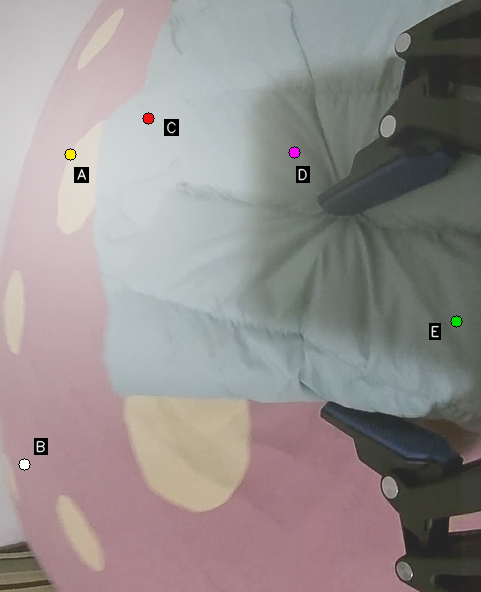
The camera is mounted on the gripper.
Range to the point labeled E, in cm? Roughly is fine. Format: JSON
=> {"value_cm": 7}
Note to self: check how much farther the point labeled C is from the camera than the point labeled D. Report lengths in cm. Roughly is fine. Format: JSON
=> {"value_cm": 5}
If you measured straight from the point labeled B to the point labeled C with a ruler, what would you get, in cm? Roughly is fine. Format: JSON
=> {"value_cm": 48}
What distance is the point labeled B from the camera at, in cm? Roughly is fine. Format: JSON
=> {"value_cm": 34}
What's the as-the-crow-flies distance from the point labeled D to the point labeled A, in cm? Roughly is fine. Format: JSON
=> {"value_cm": 27}
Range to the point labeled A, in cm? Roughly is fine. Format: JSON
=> {"value_cm": 27}
